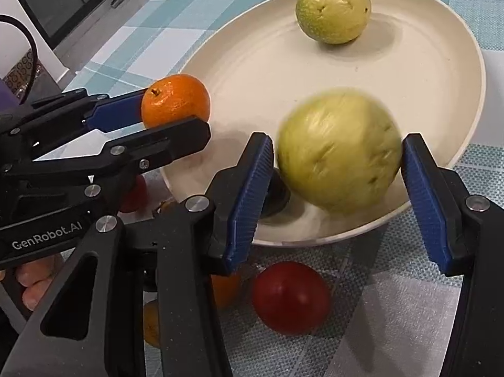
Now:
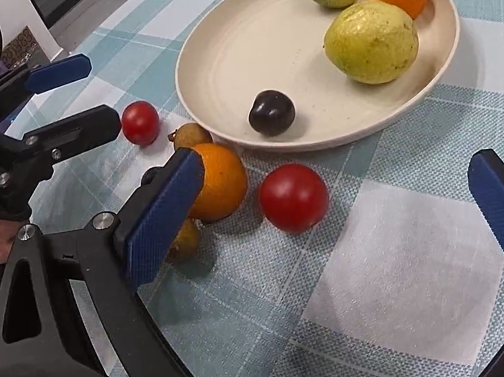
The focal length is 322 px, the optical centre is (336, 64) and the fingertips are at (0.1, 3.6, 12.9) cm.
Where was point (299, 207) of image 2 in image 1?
[297, 310]
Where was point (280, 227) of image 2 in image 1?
[276, 329]
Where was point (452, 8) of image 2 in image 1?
[472, 41]
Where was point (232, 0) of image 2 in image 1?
[221, 36]
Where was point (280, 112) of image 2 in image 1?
[273, 194]
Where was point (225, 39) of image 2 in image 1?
[213, 85]
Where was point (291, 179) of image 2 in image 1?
[286, 280]
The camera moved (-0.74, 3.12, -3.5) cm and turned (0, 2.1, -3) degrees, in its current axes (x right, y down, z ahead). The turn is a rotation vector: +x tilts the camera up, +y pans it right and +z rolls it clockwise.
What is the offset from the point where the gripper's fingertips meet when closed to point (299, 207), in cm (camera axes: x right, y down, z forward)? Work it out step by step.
In image 1: (297, 310)
Lens distortion: too large to triangulate
Estimated depth ≈ 12.3 cm
Right of the camera ≈ -1.5 cm
Down from the camera ≈ 5.9 cm
From the fingertips = (right, down, depth) − fingertips = (-1.5, 5.9, 12.3) − (0.1, 3.6, 12.9) = (-1.6, 2.3, -0.6) cm
Between the fingers? no
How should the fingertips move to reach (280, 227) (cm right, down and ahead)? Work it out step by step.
In image 1: (276, 329)
Lens distortion: too large to triangulate
Estimated depth ≈ 12.4 cm
Right of the camera ≈ -2.4 cm
Down from the camera ≈ 7.0 cm
From the fingertips = (right, down, depth) − fingertips = (-2.4, 7.0, 12.4) − (0.1, 3.6, 12.9) = (-2.5, 3.4, -0.5) cm
Between the fingers? no
